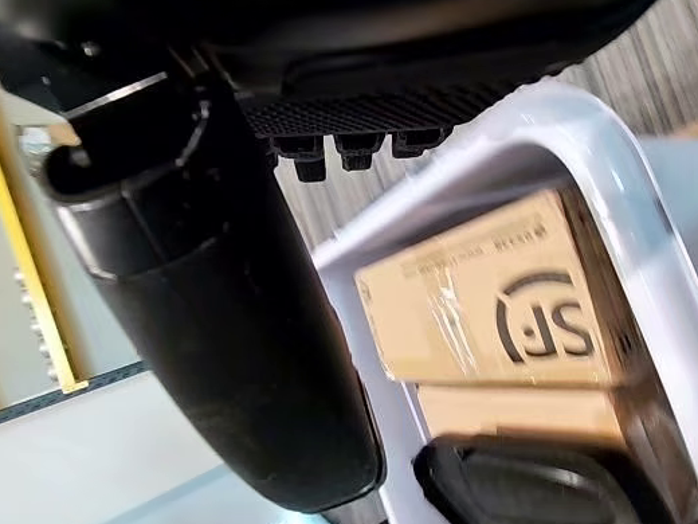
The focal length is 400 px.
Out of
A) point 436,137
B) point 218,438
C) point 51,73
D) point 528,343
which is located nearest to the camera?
point 51,73

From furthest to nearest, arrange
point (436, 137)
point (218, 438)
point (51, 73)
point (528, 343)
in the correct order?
point (528, 343)
point (436, 137)
point (218, 438)
point (51, 73)

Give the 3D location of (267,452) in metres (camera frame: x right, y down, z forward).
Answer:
(-0.015, 0.035, 0.073)

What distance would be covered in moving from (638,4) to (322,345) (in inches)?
2.51

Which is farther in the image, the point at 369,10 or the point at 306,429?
the point at 306,429

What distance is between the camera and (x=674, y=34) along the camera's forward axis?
52.8 centimetres

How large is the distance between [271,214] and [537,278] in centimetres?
27.8

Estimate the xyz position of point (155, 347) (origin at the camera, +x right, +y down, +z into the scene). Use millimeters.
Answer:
(-30, 13, 60)

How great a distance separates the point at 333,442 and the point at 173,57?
0.069 metres

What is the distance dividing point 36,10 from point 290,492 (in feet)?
0.284

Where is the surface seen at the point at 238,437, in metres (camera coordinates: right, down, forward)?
(-0.020, 0.032, 0.071)

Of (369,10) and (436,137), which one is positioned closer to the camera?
(369,10)

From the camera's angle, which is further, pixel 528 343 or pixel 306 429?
pixel 528 343

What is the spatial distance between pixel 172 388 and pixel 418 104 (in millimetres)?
65

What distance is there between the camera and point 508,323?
32.3 centimetres

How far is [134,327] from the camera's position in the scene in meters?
0.059

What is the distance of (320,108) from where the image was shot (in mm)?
72

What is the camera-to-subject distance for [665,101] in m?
0.554

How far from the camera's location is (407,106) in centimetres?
7.4

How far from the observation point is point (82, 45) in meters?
0.047

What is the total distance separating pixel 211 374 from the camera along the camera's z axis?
0.063 metres

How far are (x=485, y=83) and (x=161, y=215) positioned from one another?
0.053m

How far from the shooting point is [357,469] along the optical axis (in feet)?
0.273
